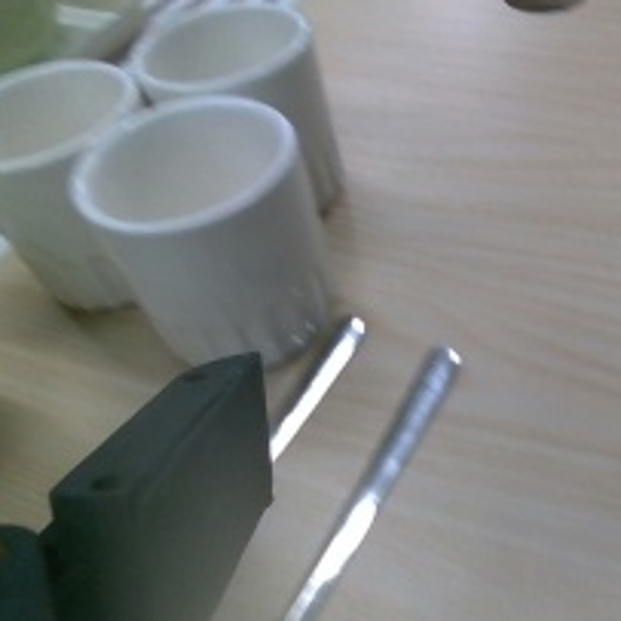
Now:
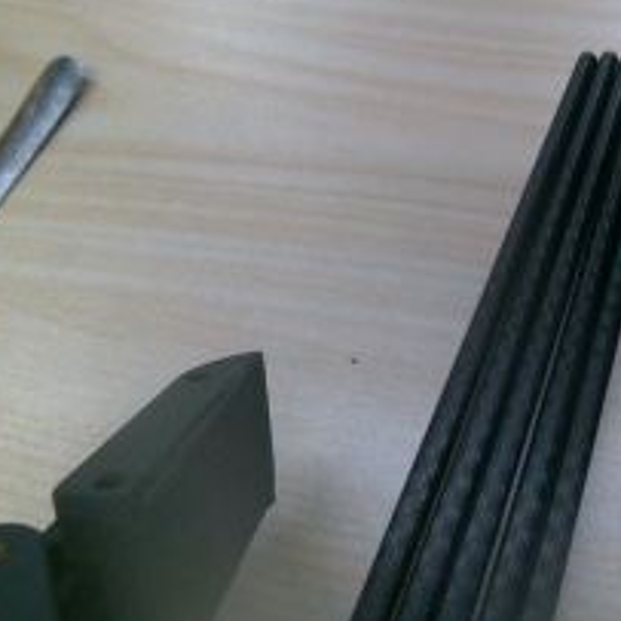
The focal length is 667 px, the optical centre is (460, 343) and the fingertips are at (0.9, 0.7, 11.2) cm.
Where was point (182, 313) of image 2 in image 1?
[543, 568]
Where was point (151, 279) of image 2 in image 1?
[518, 536]
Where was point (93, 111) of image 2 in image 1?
[463, 390]
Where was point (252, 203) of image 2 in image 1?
[585, 482]
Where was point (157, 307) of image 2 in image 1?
[526, 560]
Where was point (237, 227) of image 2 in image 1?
[576, 501]
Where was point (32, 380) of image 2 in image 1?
[447, 610]
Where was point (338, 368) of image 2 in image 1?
out of view
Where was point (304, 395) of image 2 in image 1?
out of view
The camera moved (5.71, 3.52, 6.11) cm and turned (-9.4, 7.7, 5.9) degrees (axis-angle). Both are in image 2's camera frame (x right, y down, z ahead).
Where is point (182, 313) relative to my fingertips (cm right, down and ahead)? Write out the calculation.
In image 1: (543, 568)
Lens distortion: small
With the camera's turn undone = (543, 568) rotated by (9.4, -7.7, -5.9) degrees = (468, 445)
Disparity in x = 468 - 182 = 286 px
Pixels from centre = 468 - 460 = 8 px
Depth = (focal length * move right - pixels from centre * move ahead) / disparity = (667 * 5.71 - 8 * 6.11) / 286 = (3808.57 - 48.88) / 286 = 3759.69 / 286 = 13.1 cm
Right of the camera = (x - centre x) * depth / focal length = (182 - 460) * 13.1 / 667 = -5.5 cm
Down from the camera = (y - centre y) * depth / focal length = (313 - 343) * 13.1 / 667 = -0.6 cm
Offset = (right, down, depth) - fingertips = (-5.5, -0.6, 13.1) - (0.9, 0.7, 11.2) = (-6.4, -1.3, 1.9) cm
Between the fingers? no
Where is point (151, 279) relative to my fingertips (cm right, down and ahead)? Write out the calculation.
In image 1: (518, 536)
Lens distortion: small
With the camera's turn undone = (518, 536) rotated by (9.4, -7.7, -5.9) degrees = (441, 419)
Disparity in x = 441 - 151 = 290 px
Pixels from centre = 441 - 460 = -19 px
Depth = (focal length * move right - pixels from centre * move ahead) / disparity = (667 * 5.71 - (-19) * 6.11) / 290 = (3808.57 - (-116.09)) / 290 = 3924.66 / 290 = 13.5 cm
Right of the camera = (x - centre x) * depth / focal length = (151 - 460) * 13.5 / 667 = -6.3 cm
Down from the camera = (y - centre y) * depth / focal length = (279 - 343) * 13.5 / 667 = -1.3 cm
Offset = (right, down, depth) - fingertips = (-6.3, -1.3, 13.5) - (0.9, 0.7, 11.2) = (-7.2, -2.0, 2.3) cm
Between the fingers? no
